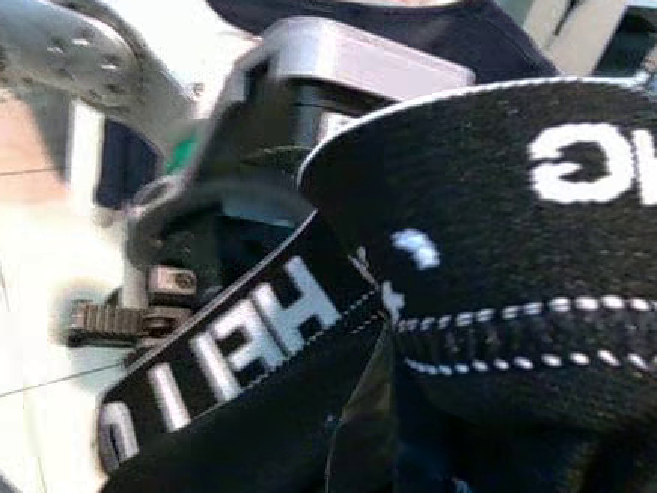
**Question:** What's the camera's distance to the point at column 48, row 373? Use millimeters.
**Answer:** 1016

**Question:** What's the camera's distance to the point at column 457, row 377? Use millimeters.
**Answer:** 63

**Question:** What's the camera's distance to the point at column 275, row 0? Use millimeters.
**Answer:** 483

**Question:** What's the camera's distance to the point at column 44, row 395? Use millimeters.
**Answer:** 990

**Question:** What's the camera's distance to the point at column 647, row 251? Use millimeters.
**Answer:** 66

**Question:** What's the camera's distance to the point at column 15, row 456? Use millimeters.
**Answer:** 925

